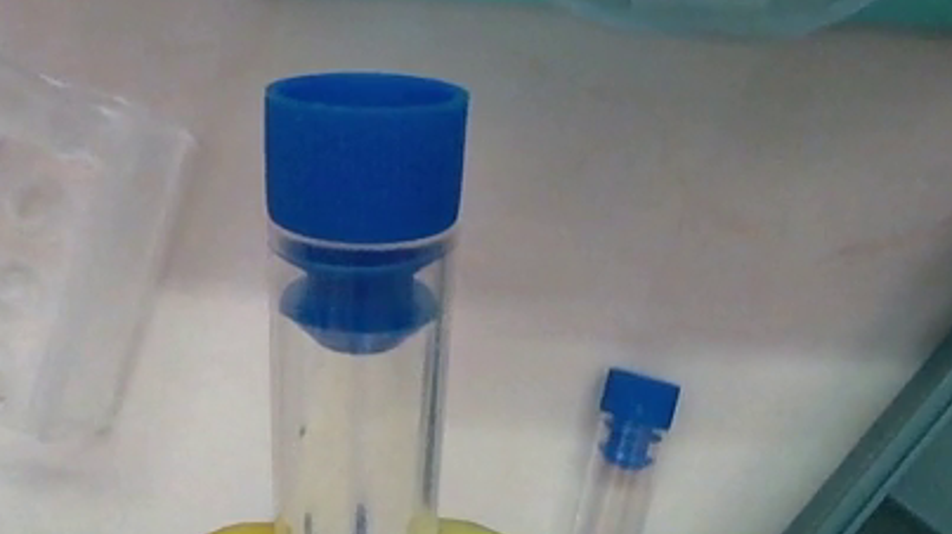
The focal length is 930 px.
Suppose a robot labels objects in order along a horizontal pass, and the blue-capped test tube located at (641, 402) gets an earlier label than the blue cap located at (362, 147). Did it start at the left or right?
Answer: right
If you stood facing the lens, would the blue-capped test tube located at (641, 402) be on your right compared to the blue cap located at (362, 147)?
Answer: no
